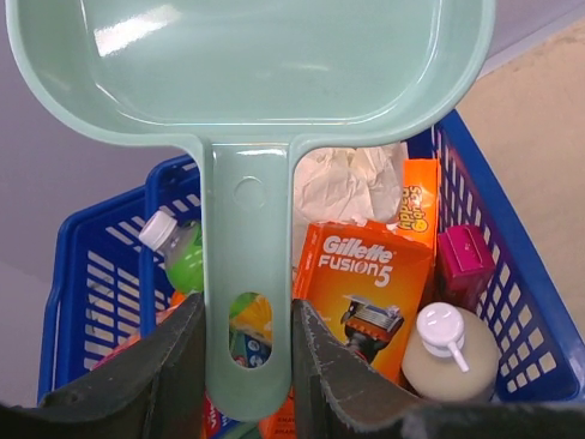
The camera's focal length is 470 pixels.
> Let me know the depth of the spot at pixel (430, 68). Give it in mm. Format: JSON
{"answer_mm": 147}
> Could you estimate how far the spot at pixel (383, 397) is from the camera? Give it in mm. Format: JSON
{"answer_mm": 73}
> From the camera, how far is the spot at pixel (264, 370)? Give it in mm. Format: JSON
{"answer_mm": 139}
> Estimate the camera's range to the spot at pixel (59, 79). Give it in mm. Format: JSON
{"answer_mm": 135}
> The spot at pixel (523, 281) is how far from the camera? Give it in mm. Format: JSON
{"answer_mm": 304}
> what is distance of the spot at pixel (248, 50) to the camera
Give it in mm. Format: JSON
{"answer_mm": 150}
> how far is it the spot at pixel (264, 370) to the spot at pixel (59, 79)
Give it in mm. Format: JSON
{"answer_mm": 105}
